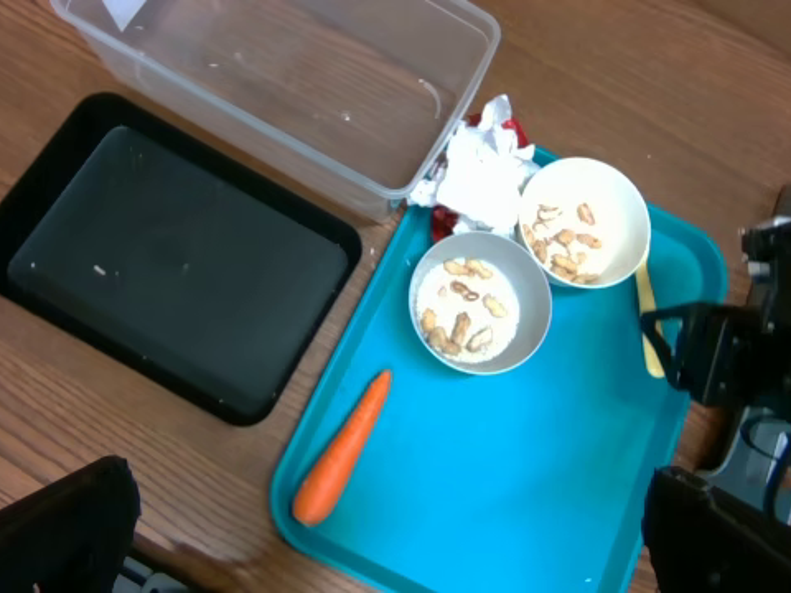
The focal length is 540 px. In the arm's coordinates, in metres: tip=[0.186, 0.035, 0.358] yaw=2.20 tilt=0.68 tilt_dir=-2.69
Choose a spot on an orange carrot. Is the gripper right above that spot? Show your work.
Orange carrot: pixel (322, 486)
Where the gripper would land: (327, 426)
Gap right in the picture ≈ -0.004 m
Gap up in the picture ≈ -0.046 m
Picture right, in the arm's axes = (cos(yaw), sin(yaw)) = (cos(2.20), sin(2.20)) = (-0.589, 0.808)
Picture up, in the arm's axes = (-sin(yaw), cos(yaw)) = (-0.808, -0.589)
Move = gap right · picture right + gap up · picture up = -0.004 · (-0.589, 0.808) + (-0.046) · (-0.808, -0.589) = (0.040, 0.024) m
New position = tip + move = (0.186, 0.035) + (0.040, 0.024) = (0.226, 0.059) m
Length of the move = √(0.040² + 0.024²) = 0.047 m
Lined up (within 0.02 m)? 0.047 ≥ 0.02, so no
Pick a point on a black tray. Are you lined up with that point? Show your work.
Black tray: pixel (183, 264)
Where the gripper would land: (327, 426)
Gap right in the picture ≈ -0.129 m
Gap up in the picture ≈ 0.136 m
Picture right, in the arm's axes = (cos(yaw), sin(yaw)) = (cos(2.20), sin(2.20)) = (-0.589, 0.808)
Picture up, in the arm's axes = (-sin(yaw), cos(yaw)) = (-0.808, -0.589)
Move = gap right · picture right + gap up · picture up = -0.129 · (-0.589, 0.808) + 0.136 · (-0.808, -0.589) = (-0.034, -0.184) m
New position = tip + move = (0.186, 0.035) + (-0.034, -0.184) = (0.152, -0.149) m
Length of the move = √((-0.034)² + (-0.184)²) = 0.187 m
Lined up (within 0.02 m)? 0.187 ≥ 0.02, so no
